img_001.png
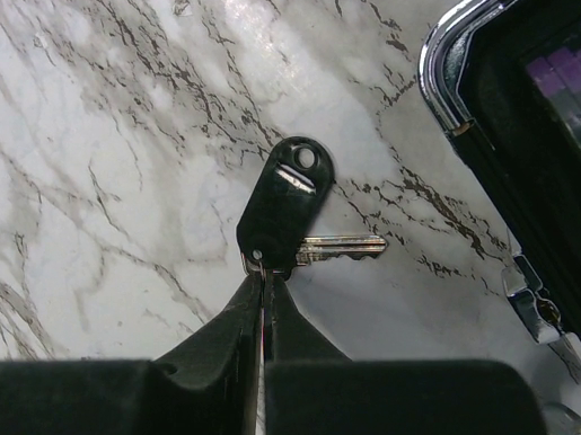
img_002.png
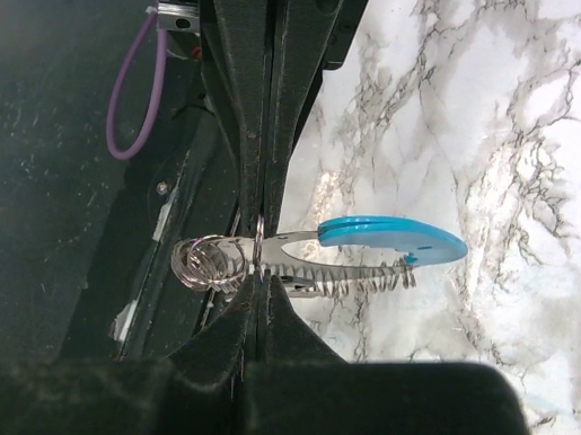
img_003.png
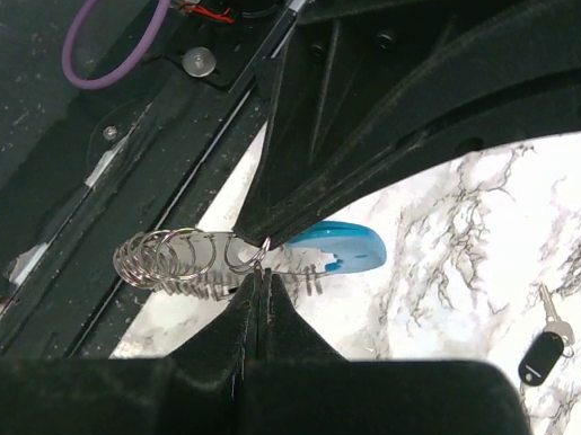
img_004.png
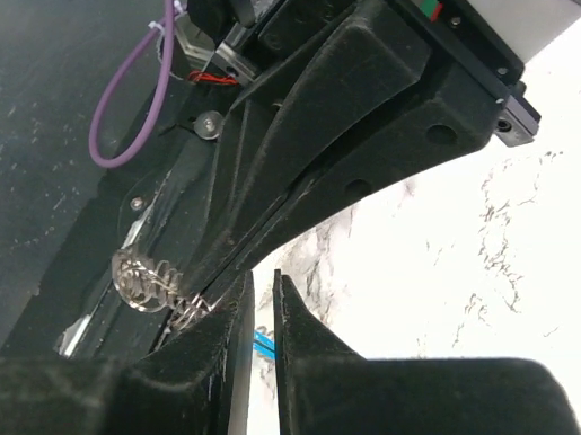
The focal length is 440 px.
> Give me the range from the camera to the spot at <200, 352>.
8.3 cm
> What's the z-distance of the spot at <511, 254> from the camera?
36.0 cm
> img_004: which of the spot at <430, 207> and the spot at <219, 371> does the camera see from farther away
the spot at <430, 207>
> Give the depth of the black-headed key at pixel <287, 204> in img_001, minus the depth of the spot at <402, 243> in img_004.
-22.9 cm
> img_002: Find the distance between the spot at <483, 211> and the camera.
34.5 cm
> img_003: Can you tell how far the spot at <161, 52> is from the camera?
40.1 cm
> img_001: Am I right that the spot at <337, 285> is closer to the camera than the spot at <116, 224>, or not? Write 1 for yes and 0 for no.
1
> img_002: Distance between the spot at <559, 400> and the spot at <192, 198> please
33.0 cm
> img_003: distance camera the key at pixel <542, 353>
35.9 cm
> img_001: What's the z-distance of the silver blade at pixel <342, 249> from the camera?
14.5 cm
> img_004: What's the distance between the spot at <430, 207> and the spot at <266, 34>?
27.9 cm
